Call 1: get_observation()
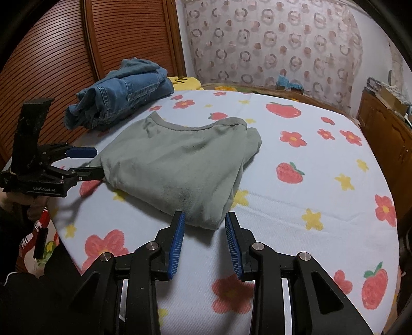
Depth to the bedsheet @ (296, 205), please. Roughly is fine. 13cm
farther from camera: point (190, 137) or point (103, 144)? point (103, 144)
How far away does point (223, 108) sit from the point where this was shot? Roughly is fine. 28cm
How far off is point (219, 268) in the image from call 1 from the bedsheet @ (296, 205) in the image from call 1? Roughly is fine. 9cm
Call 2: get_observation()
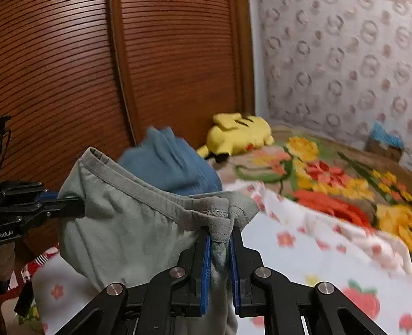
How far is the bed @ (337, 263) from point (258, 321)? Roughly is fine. 14cm
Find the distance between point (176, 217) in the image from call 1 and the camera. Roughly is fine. 11cm
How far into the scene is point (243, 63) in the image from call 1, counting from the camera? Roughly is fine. 145cm
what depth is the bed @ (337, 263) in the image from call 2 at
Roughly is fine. 23cm
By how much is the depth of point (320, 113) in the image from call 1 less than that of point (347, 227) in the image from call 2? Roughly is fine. 16cm
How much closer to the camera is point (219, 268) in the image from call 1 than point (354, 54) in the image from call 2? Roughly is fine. 102cm
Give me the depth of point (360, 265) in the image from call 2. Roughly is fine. 21cm
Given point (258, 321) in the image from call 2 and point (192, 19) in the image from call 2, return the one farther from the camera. point (192, 19) in the image from call 2
